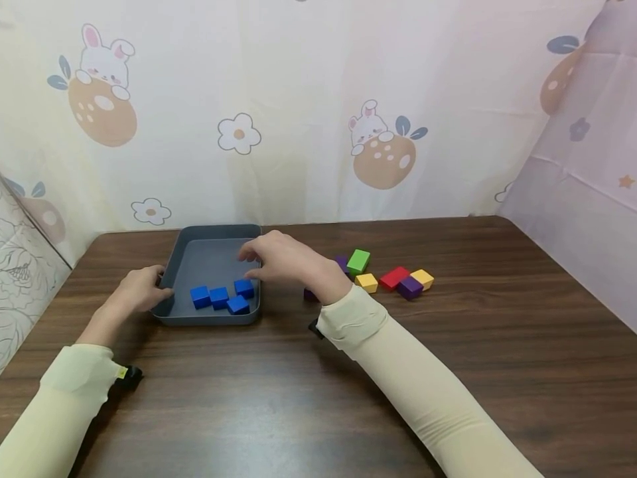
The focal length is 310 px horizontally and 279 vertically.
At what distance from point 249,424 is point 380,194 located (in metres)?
0.56

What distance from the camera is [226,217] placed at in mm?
720

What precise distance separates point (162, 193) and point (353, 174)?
0.43 metres

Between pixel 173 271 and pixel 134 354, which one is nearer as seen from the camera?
pixel 134 354

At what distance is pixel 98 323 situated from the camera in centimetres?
38.9

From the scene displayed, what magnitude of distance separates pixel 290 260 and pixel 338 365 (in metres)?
0.20

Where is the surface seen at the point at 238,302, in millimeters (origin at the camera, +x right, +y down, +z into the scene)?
(-138, 122, 522)

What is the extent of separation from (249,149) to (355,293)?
399mm

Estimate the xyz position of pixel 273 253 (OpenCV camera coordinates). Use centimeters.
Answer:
(-6.3, 2.2, 43.1)

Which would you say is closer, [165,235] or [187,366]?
[187,366]

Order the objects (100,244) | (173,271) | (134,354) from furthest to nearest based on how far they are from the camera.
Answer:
(100,244), (173,271), (134,354)

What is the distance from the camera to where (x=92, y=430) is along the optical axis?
1.215 ft

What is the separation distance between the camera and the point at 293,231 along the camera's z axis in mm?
740

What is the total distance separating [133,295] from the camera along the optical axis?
43.4 cm

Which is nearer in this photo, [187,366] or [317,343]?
[187,366]

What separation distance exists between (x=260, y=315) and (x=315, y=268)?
0.19 m

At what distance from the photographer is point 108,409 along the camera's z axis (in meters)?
0.39

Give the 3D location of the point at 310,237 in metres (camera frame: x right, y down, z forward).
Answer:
(-0.019, -0.004, 0.710)

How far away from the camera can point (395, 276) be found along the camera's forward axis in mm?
612

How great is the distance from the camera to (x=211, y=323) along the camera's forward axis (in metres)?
0.52

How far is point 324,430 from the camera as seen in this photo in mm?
403

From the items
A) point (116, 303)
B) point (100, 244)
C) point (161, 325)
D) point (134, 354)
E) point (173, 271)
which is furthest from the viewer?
point (100, 244)

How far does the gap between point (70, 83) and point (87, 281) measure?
1.356ft
